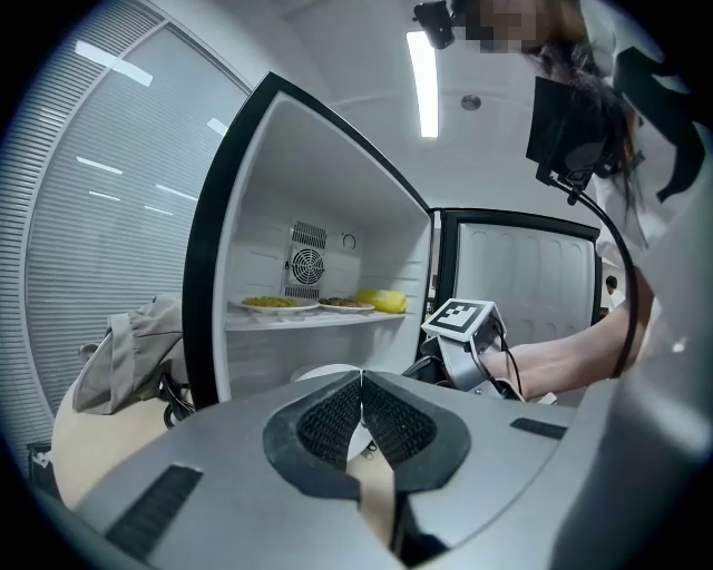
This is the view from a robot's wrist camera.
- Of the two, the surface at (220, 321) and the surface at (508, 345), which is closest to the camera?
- The closer one is the surface at (220, 321).
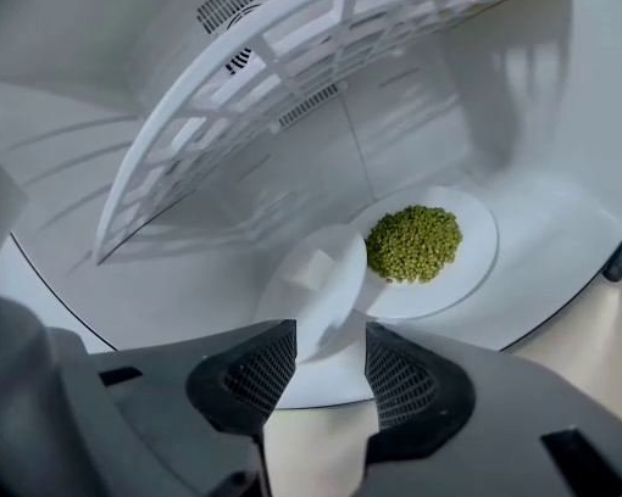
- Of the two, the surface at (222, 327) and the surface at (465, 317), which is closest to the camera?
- The closer one is the surface at (465, 317).
